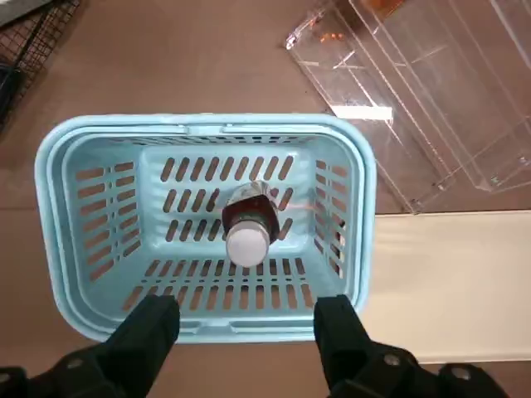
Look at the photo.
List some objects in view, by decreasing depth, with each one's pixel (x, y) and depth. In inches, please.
1. beige board: [447, 287], 20.6 in
2. clear plastic container: [439, 90], 18.2 in
3. light blue plastic basket: [130, 206], 17.7 in
4. black wire basket: [26, 42], 15.5 in
5. bottle with white cap: [250, 221], 12.0 in

